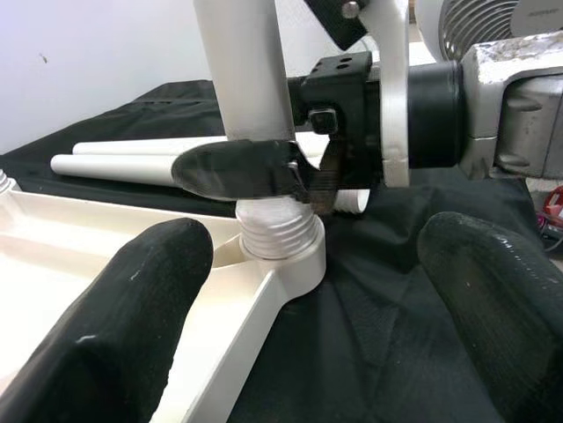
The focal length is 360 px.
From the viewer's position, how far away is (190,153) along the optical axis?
16.1cm

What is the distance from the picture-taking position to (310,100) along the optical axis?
0.530 ft

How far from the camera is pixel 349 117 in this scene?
15.5 cm

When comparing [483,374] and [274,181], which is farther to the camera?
[274,181]

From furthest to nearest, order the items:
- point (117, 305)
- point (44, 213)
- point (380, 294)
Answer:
point (44, 213) → point (380, 294) → point (117, 305)

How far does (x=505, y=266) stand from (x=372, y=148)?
9.7 centimetres

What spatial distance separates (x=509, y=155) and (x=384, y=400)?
115 mm

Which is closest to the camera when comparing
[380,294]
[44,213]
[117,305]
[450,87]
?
[117,305]

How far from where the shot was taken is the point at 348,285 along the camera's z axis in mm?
211

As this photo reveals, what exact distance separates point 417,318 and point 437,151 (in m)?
0.087

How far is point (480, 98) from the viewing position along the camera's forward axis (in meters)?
0.135

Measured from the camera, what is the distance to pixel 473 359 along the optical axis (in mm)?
76

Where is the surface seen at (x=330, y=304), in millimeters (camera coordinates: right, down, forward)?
(27, 54, 203)

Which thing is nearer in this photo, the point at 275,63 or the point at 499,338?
the point at 499,338

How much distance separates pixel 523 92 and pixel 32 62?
661 mm

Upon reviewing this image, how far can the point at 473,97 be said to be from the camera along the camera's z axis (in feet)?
0.450

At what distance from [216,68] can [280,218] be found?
2.96 inches

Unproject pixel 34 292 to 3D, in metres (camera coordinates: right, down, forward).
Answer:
(-0.177, 0.059, 0.254)

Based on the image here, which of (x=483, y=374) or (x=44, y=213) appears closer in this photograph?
(x=483, y=374)

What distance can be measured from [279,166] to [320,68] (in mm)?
56

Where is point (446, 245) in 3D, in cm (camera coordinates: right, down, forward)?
(4.0, 0.9, 8.8)

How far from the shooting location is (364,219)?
24.6 centimetres

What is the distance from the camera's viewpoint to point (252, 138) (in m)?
0.171
